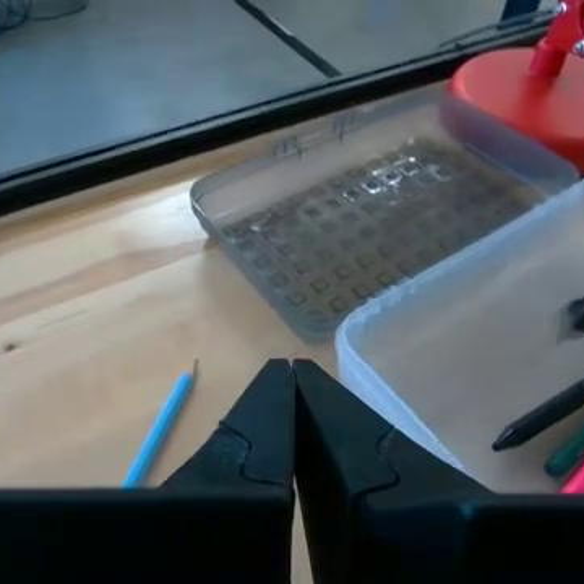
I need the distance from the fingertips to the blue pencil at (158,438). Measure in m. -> around 0.151 m
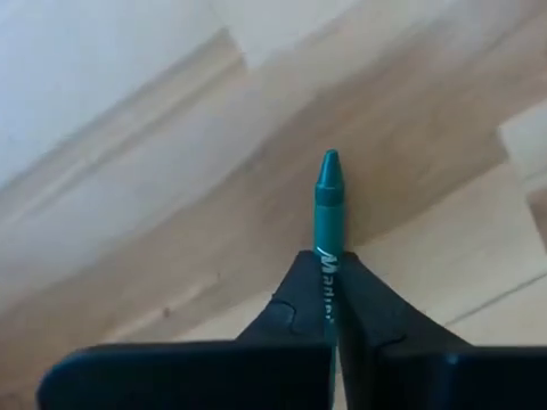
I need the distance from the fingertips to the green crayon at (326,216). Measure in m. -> around 0.023 m
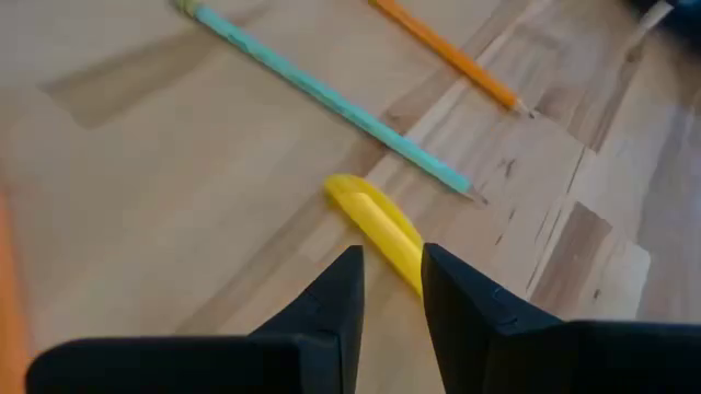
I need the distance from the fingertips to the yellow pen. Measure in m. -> around 0.031 m
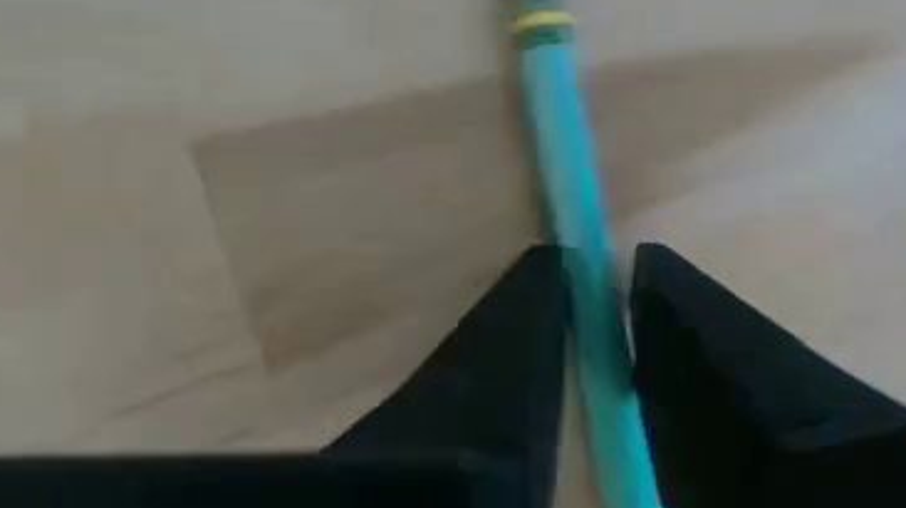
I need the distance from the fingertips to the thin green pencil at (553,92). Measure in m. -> around 0.030 m
